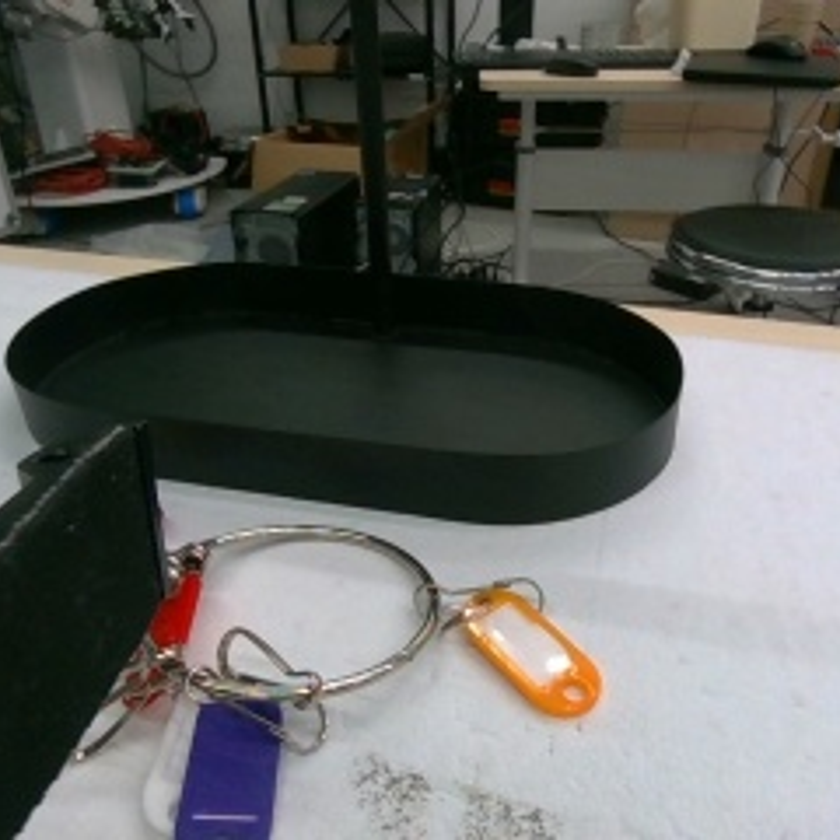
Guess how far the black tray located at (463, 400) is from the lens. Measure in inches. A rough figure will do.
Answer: 14 in
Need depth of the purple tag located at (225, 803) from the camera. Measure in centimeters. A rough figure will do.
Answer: 18 cm
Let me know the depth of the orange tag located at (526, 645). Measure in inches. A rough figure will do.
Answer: 9 in
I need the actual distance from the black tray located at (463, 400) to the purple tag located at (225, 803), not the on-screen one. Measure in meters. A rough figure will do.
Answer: 0.21 m
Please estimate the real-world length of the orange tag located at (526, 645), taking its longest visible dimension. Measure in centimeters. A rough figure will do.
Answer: 5 cm
